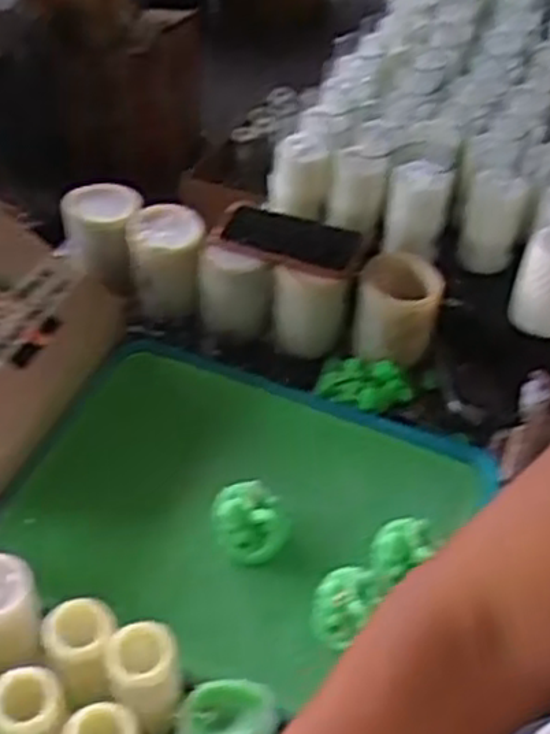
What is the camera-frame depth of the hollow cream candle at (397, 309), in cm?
102.8
